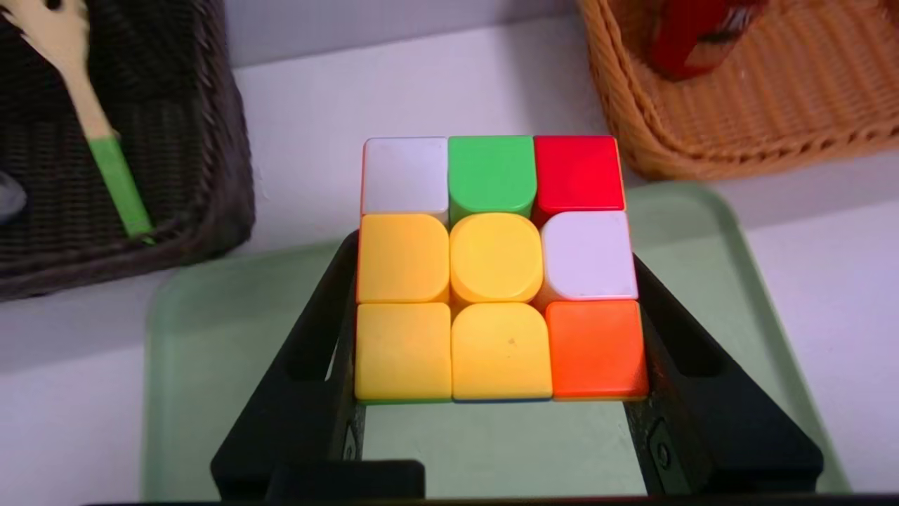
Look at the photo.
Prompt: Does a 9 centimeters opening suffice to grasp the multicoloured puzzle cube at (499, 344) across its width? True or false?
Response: True

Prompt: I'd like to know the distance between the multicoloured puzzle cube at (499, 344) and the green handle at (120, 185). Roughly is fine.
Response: 27 centimeters

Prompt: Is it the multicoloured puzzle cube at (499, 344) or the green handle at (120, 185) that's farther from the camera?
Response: The green handle

